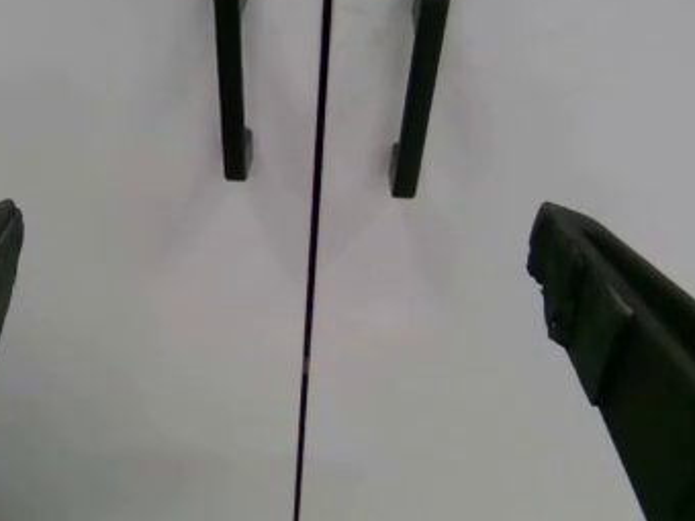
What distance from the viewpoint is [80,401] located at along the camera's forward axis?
0.465m

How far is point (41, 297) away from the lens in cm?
39.8

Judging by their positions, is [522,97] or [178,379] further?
[178,379]

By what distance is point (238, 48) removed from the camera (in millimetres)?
270

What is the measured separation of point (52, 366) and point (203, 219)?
0.591 ft

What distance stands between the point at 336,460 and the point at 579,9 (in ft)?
1.138

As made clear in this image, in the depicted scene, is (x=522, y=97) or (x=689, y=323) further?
(x=522, y=97)

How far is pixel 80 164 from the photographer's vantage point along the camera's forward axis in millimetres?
334

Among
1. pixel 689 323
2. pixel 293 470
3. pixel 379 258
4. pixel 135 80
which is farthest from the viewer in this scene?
pixel 293 470

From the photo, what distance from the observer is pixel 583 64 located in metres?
0.308

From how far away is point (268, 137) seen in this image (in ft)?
1.070

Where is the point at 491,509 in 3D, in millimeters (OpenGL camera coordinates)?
(105, -189, -536)

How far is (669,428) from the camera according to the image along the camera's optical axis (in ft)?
0.314

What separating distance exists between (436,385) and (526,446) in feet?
0.291

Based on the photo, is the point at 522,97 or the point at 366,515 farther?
the point at 366,515

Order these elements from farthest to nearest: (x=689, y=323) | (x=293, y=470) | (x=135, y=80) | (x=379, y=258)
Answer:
(x=293, y=470)
(x=379, y=258)
(x=135, y=80)
(x=689, y=323)

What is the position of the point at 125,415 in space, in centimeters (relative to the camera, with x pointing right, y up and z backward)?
(-16.4, -11.5, -47.4)

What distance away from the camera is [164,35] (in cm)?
29.0

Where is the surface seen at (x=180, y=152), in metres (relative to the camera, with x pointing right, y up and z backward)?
(-0.086, 0.055, -0.330)

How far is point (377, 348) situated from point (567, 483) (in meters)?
0.192

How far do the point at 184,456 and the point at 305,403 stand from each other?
4.67 inches

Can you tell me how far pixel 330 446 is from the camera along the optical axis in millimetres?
494

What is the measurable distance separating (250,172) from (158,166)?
48 mm
